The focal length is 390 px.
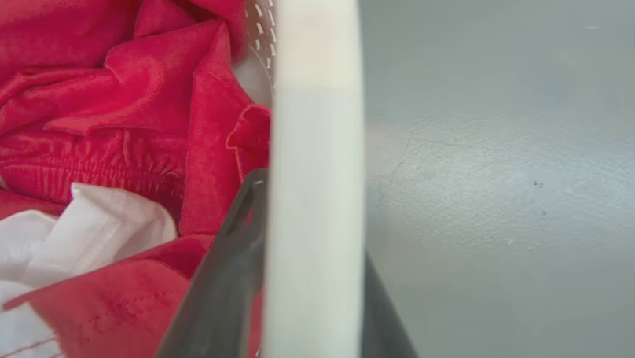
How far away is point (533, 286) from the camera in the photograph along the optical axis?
19.3cm

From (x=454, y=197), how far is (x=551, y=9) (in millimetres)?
105

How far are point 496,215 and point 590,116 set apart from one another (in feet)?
0.214

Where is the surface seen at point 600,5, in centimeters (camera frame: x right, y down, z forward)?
(13.9, -8.5, 18.9)

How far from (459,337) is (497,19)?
163 millimetres

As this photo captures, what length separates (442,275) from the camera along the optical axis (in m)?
0.200

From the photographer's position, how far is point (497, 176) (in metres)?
0.197

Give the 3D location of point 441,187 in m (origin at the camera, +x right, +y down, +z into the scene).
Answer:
(0.064, 0.004, 0.202)

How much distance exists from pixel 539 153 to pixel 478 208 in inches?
1.54

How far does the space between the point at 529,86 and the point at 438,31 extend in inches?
2.09

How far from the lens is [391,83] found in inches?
8.20

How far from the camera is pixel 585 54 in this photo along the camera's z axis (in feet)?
0.622

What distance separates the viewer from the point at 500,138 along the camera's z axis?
0.196m

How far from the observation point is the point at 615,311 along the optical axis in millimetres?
187

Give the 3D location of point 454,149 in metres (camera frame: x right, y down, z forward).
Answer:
(0.071, -0.016, 0.202)

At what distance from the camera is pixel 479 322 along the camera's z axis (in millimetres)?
197

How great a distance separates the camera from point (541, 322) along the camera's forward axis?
192mm
